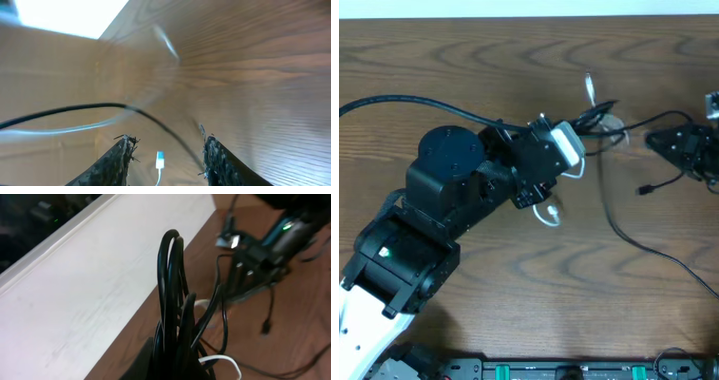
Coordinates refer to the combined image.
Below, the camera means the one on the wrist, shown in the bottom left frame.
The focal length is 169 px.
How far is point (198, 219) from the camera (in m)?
0.849
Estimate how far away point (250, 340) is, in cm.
42.0
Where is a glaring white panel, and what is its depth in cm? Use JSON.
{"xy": [93, 298], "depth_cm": 54.2}
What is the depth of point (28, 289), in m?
0.417
